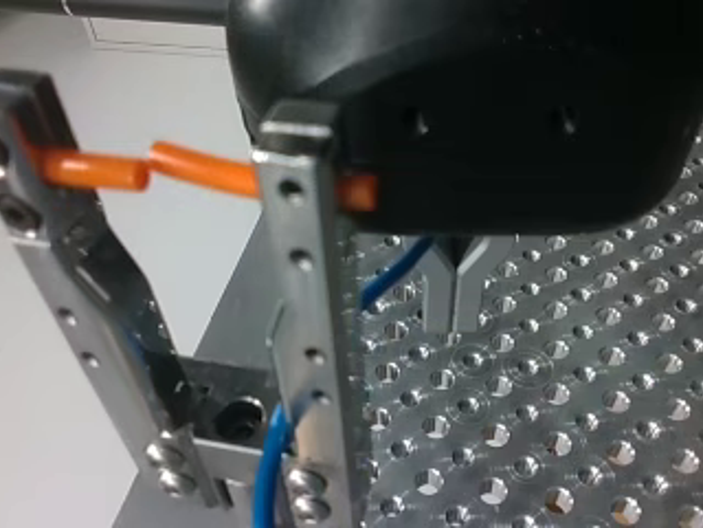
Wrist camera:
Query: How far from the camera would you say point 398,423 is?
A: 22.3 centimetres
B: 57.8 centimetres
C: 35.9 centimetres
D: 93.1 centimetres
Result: A
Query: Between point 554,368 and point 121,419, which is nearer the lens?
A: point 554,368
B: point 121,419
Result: B
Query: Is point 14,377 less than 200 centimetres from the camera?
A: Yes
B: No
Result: A
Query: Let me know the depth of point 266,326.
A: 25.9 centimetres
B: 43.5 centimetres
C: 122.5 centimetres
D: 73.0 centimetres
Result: A
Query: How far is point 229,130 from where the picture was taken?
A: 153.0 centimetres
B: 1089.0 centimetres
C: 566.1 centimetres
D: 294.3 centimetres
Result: A
